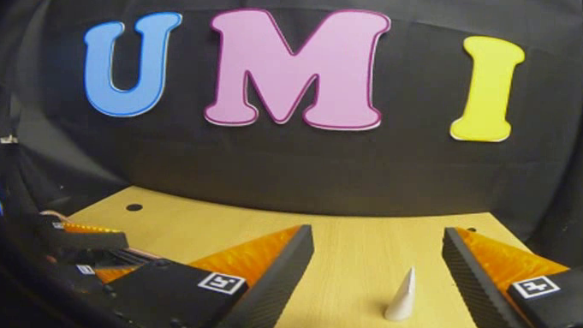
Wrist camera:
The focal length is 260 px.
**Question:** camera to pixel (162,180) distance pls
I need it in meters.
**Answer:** 0.741

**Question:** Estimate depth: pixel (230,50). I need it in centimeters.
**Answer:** 51.9

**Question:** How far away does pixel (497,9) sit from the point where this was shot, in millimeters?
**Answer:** 347

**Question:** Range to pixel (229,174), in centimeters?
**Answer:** 67.0

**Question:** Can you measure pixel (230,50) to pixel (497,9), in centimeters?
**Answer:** 64.4

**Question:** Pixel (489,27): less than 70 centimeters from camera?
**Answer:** yep

